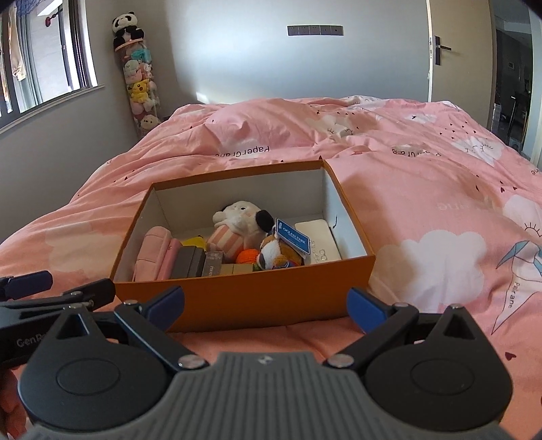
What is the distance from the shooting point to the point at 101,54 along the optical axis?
136.0 centimetres

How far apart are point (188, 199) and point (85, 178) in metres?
1.565

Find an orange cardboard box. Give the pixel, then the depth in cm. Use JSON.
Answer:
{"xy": [244, 305], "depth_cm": 27.0}

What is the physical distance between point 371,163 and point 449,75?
6.607 feet

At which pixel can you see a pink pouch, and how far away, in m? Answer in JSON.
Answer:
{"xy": [151, 252], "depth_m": 0.314}

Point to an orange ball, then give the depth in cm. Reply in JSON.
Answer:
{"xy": [247, 256], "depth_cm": 36.1}

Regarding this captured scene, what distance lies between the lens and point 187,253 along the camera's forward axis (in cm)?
32.4

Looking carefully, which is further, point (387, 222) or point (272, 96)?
point (272, 96)

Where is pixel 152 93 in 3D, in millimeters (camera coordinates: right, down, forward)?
(-994, -1175, 1836)

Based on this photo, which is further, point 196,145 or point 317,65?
point 317,65

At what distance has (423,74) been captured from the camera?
150.3cm

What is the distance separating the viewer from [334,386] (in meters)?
0.047

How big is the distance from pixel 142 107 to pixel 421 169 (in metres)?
2.209

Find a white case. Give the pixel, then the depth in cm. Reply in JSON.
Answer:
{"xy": [318, 242], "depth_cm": 38.1}

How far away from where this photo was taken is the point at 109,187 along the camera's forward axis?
0.463 meters

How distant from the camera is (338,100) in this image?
3.729 feet

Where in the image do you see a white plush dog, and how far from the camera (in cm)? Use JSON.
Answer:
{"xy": [242, 225], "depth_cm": 37.3}

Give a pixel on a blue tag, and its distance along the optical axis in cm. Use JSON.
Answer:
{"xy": [293, 236], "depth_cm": 34.6}

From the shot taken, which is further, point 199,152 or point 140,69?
point 140,69

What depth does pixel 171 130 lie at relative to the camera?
962 millimetres

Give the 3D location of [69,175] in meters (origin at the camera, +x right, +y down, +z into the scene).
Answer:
(-1.308, -0.349, 1.290)

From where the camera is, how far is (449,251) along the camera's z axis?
224 millimetres

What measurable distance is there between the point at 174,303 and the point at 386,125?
0.963 meters
